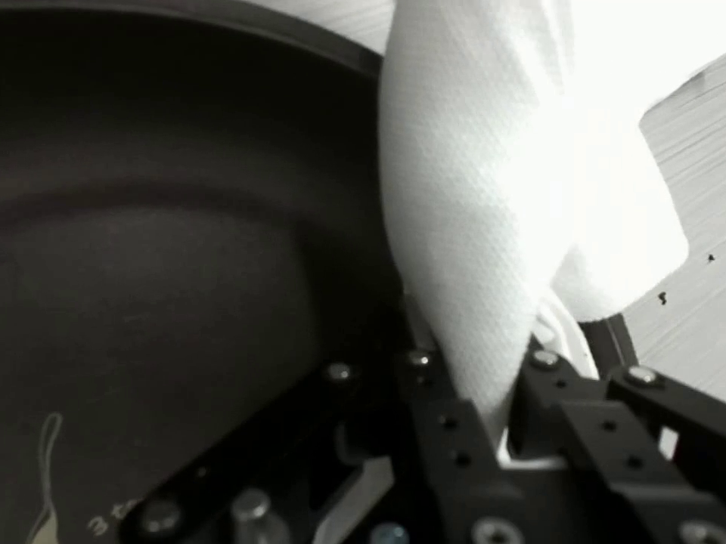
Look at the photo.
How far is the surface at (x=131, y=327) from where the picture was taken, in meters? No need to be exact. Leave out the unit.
0.16

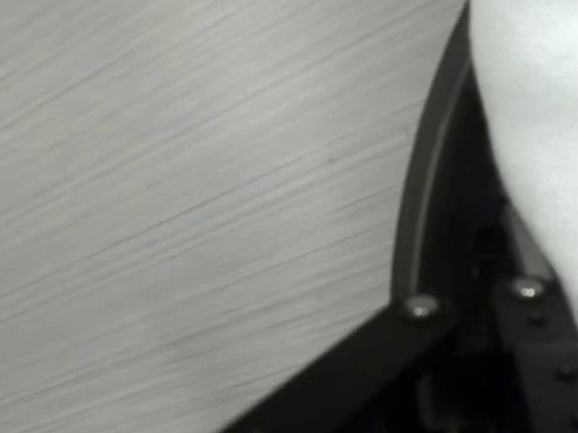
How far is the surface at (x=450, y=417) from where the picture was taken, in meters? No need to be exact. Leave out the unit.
0.12

